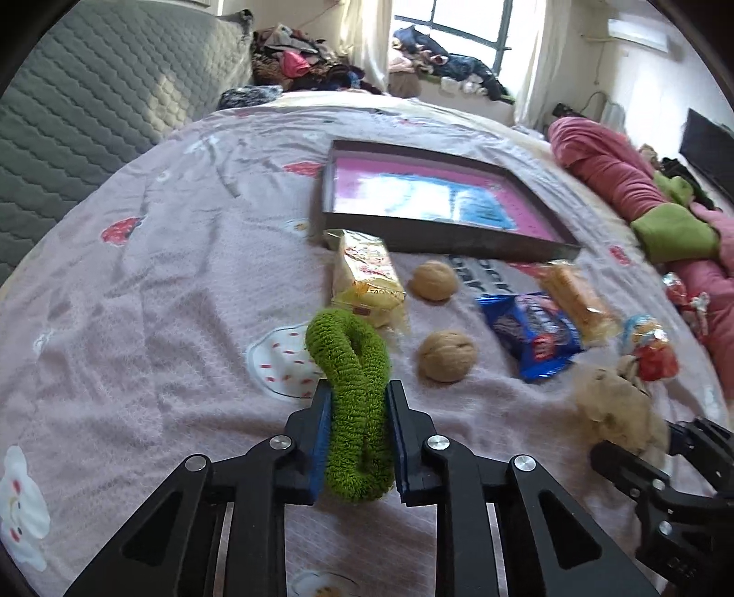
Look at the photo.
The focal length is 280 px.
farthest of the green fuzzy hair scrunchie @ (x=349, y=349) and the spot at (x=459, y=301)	The spot at (x=459, y=301)
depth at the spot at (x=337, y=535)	9 cm
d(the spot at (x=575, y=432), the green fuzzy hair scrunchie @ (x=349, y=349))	15 cm
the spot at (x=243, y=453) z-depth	12 cm
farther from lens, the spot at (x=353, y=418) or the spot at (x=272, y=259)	The spot at (x=272, y=259)
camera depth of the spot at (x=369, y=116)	62 cm
